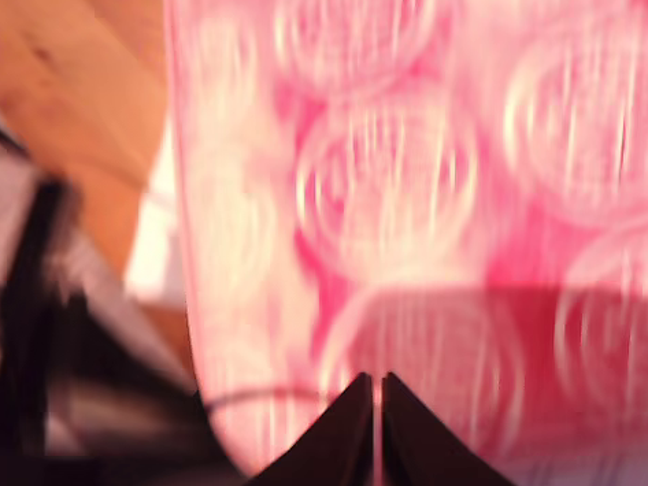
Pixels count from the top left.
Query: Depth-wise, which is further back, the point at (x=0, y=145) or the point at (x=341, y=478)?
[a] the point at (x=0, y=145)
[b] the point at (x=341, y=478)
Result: a
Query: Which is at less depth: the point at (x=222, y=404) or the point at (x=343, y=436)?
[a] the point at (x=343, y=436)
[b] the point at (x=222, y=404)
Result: a
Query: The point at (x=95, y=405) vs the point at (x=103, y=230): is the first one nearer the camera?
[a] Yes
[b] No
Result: a
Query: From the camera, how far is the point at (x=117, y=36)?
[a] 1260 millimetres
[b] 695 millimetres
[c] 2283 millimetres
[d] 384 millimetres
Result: d
